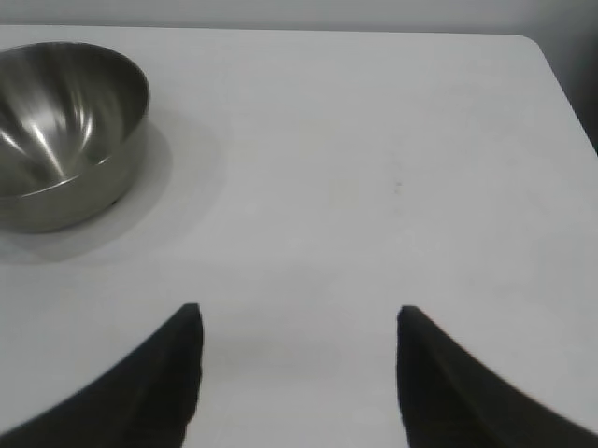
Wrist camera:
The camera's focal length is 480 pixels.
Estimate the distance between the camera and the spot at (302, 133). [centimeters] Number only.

52.9

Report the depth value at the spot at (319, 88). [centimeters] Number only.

58.4

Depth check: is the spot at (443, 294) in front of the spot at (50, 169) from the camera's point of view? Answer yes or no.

yes

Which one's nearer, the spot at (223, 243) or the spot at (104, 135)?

spot at (223, 243)

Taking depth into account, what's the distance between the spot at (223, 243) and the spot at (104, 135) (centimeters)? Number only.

19.4

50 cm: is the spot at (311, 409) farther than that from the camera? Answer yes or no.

no

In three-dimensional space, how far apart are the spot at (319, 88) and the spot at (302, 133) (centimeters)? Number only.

8.8

